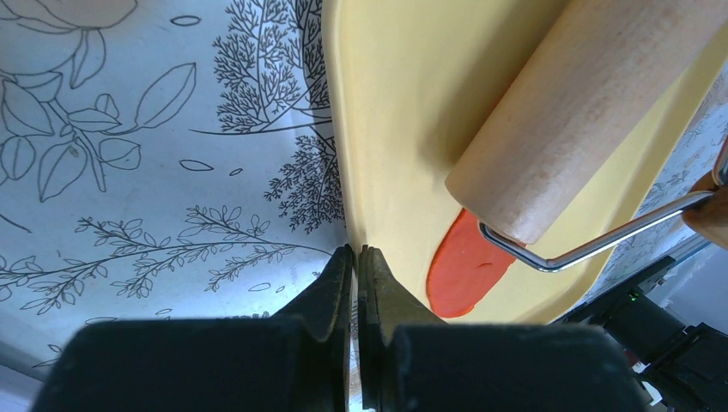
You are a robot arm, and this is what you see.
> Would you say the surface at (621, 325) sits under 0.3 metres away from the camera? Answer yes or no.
no
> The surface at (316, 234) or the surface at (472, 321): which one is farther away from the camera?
the surface at (472, 321)
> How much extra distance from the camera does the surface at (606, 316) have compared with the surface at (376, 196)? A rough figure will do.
around 0.29 metres
